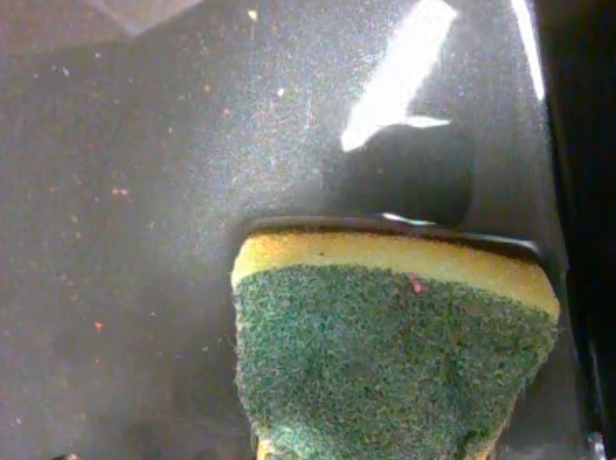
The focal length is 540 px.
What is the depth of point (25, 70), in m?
0.110
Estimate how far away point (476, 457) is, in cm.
9.6
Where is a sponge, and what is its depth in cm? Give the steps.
Location: (397, 325)
Edge pixels: (245, 410), (511, 410)
Size in pixels = 511 − 245 = 266 px
True size ≈ 4.7 cm
Depth = focal length × true size / size in pixels = 540 × 4.7 / 266 = 9.5 cm
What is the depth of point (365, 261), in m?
0.091
